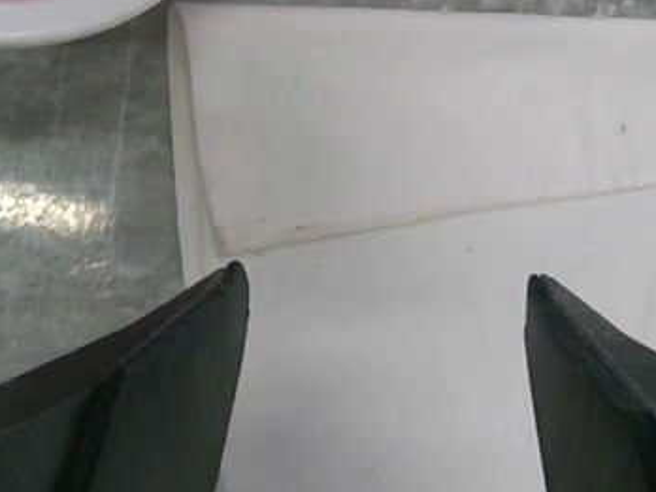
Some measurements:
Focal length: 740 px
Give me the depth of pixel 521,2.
I'd say 36.3 centimetres.
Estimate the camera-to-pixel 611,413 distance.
Close to 8.5 centimetres.
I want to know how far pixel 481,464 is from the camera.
33.8 centimetres or so.
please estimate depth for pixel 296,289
Maybe 31.2 centimetres.
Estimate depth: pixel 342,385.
Maybe 31.7 centimetres.
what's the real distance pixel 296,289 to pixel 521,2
About 18.7 centimetres apart.
